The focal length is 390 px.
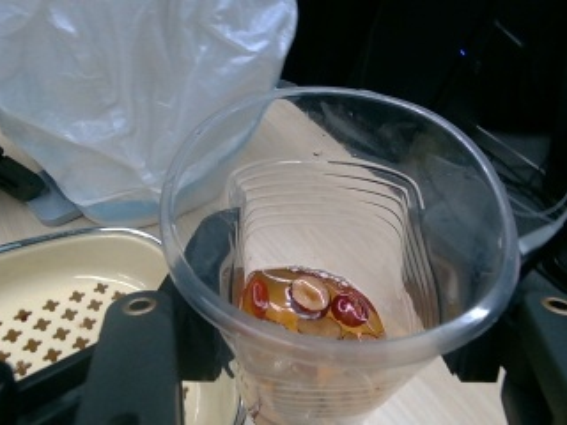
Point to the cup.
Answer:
(332, 266)

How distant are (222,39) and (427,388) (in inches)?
13.20

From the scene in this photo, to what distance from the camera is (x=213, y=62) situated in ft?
0.912

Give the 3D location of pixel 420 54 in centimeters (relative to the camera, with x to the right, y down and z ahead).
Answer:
(55.5, -64.1, 153.9)

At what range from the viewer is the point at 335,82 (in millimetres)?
1775

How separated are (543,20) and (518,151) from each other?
28.86 inches

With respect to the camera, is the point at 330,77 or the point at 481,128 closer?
the point at 330,77

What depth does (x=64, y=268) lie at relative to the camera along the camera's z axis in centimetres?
21.1

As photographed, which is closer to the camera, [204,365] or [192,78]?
[204,365]

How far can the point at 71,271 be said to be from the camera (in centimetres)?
21.4

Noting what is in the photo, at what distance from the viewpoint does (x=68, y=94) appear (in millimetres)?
265

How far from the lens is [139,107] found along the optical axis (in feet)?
0.915

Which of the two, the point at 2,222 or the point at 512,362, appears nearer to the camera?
the point at 512,362

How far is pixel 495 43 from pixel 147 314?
5.581ft

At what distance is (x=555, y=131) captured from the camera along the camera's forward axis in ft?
5.893

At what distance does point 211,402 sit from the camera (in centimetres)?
18.7

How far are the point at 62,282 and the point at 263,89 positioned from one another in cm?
20.6

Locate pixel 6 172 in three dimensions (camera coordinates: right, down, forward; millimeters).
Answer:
(-242, -35, 338)
